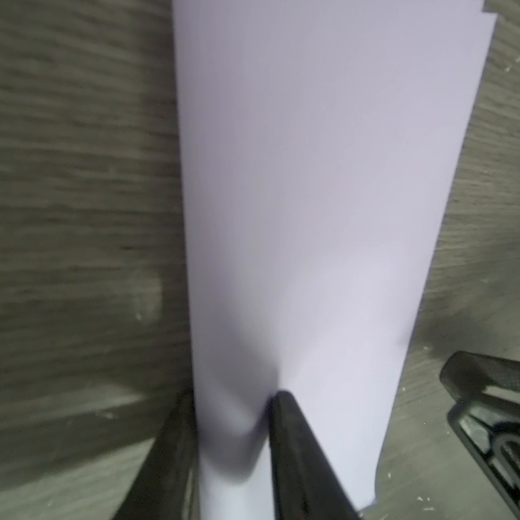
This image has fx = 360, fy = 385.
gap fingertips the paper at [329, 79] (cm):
8.2
